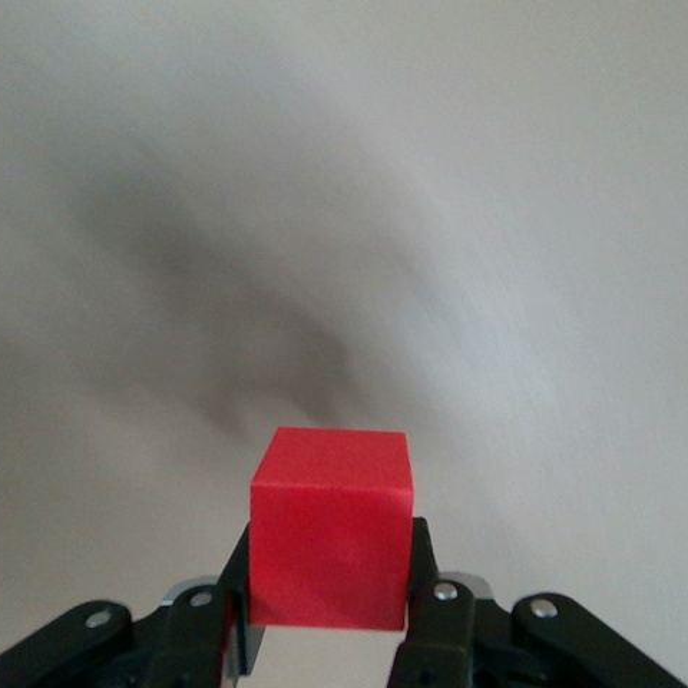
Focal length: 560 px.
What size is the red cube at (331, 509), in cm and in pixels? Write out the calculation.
Real span ≈ 4.6 cm
Edge pixels: (326, 627), (335, 431)
Apparent span = √((335 - 326)² + (627 - 431)²) = 196 px
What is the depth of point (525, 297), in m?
0.220
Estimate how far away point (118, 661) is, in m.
0.104
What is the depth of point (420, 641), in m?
0.095
